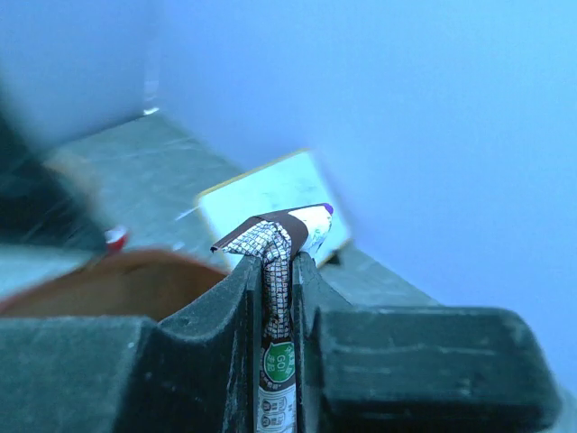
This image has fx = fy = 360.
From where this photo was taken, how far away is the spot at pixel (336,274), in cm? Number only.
69.7

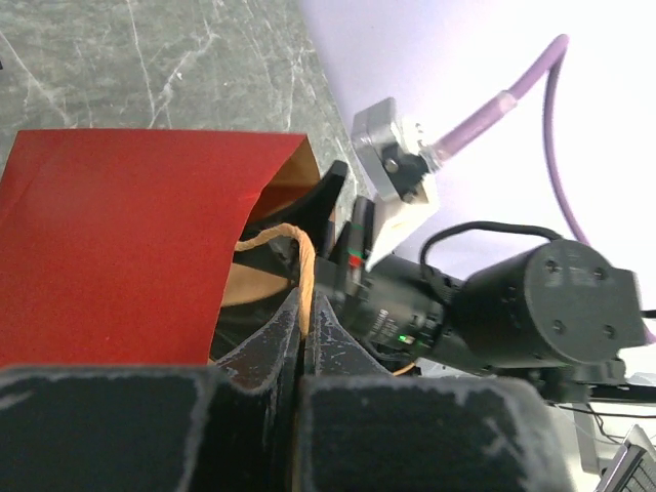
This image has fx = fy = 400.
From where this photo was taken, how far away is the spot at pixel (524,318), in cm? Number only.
17.5

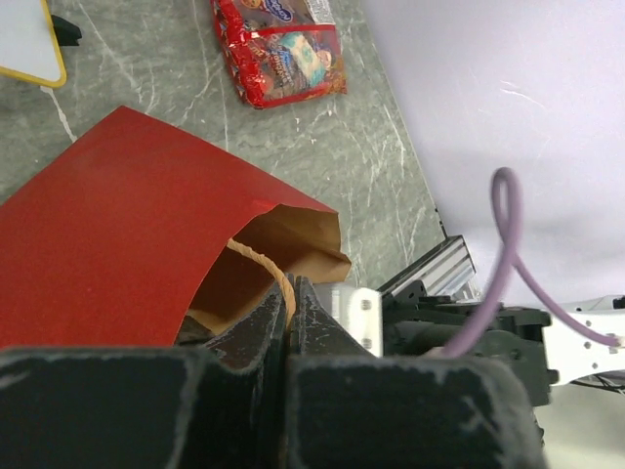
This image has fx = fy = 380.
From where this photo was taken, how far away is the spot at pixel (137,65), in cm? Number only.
47.9

